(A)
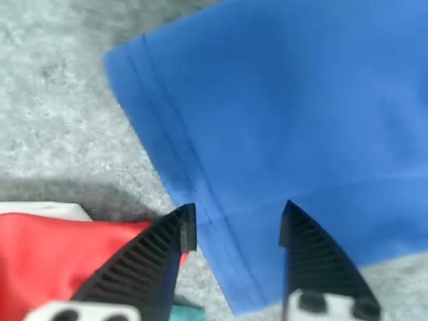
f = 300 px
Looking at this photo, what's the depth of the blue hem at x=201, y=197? Roughly 0.149 m
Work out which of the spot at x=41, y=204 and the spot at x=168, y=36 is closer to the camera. The spot at x=168, y=36
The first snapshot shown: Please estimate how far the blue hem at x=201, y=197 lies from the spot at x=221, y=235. Roughly 0.025 m
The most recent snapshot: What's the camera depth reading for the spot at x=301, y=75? Roughly 0.126 m
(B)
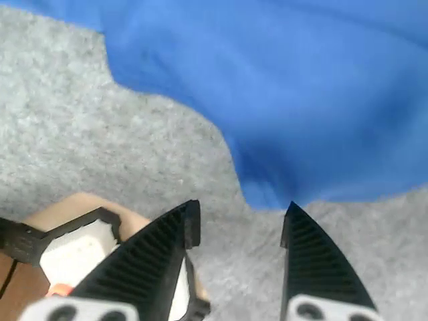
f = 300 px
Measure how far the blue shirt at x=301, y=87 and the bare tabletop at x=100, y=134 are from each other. Roughly 0.108 m
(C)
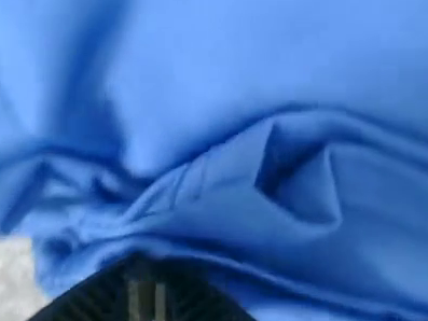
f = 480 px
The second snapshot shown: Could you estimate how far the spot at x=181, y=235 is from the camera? Roughly 0.114 m
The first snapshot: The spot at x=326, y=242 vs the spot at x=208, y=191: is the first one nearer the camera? Yes
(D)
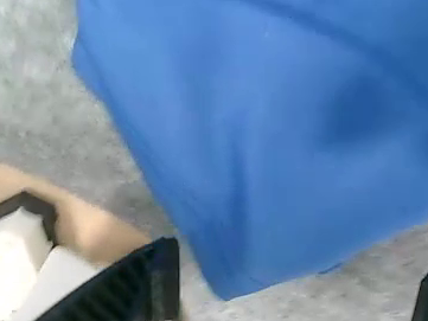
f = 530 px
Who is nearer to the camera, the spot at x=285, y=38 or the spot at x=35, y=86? The spot at x=285, y=38
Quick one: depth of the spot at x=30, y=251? Roughly 0.215 m
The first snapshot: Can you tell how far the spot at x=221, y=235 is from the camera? Roughly 0.157 m
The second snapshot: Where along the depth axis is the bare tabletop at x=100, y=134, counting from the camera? Roughly 0.166 m
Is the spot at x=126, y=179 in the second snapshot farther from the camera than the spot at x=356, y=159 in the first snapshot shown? Yes
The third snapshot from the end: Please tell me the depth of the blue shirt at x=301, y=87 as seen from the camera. Roughly 0.138 m
